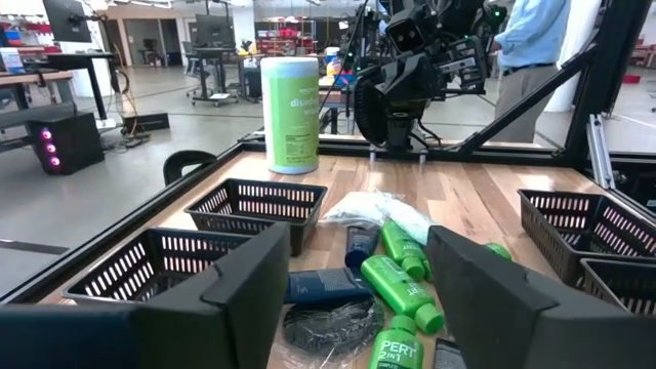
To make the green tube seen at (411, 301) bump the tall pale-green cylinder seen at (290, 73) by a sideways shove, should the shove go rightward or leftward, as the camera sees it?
Leftward.
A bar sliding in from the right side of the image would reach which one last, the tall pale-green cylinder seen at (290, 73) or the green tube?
The tall pale-green cylinder.
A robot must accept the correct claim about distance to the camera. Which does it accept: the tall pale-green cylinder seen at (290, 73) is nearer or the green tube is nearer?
The green tube is nearer.
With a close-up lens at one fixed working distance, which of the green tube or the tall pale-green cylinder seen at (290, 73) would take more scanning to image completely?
The tall pale-green cylinder.
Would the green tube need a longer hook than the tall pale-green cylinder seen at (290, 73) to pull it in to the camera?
No.
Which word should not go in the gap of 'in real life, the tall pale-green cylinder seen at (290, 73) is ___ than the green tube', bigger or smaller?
Smaller.
